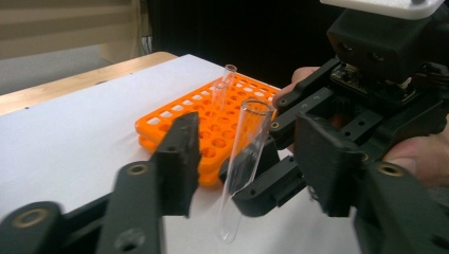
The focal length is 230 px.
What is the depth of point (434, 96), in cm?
11.7
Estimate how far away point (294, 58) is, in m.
1.07
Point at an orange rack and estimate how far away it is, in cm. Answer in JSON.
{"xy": [217, 129], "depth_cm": 30.7}
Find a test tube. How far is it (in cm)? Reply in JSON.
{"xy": [248, 144], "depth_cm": 11.4}
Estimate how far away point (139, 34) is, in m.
1.72
